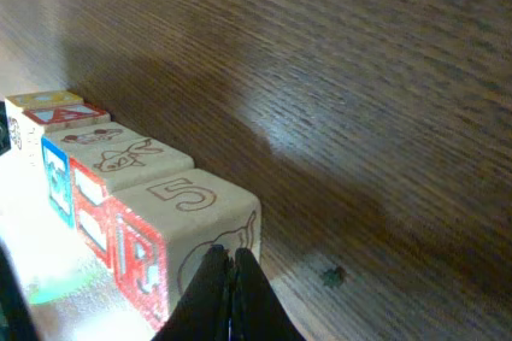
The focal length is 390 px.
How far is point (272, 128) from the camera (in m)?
0.097
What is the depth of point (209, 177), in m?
0.118
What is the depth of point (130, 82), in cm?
15.2
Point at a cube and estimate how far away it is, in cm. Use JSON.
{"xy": [187, 212], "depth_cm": 9.8}
